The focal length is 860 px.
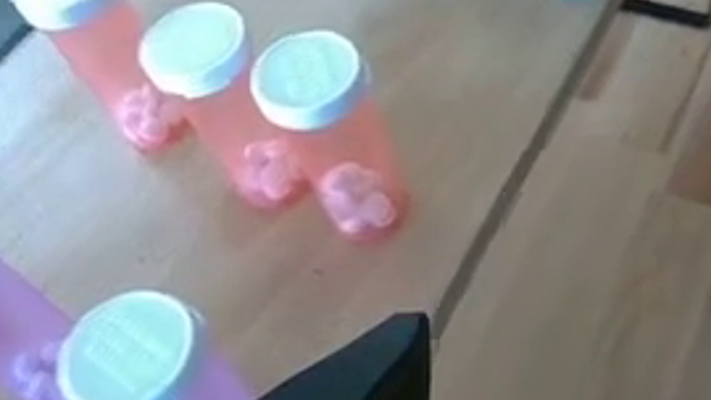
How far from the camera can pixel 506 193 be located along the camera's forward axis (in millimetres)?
253

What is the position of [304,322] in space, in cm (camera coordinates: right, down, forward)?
(-1.3, 3.3, 24.2)

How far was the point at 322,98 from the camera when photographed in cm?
20.5

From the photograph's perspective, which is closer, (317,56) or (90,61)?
(317,56)

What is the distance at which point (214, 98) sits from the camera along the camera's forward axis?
229 mm

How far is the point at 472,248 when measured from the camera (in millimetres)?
243

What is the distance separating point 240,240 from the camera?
0.264 metres

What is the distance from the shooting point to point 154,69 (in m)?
0.230

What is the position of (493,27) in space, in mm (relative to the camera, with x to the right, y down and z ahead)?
(47, -59, 288)

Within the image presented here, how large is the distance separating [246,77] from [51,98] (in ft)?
0.400

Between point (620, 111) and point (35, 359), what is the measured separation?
12.04 inches

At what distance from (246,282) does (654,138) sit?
25.1 centimetres

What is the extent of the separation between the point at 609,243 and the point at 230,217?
197 millimetres

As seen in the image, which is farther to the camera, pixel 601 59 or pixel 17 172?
pixel 601 59

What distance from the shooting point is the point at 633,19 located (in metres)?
0.471

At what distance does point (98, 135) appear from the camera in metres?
0.306

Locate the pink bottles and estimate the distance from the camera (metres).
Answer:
(335, 151), 0.221 metres

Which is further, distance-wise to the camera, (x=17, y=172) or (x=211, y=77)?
(x=17, y=172)
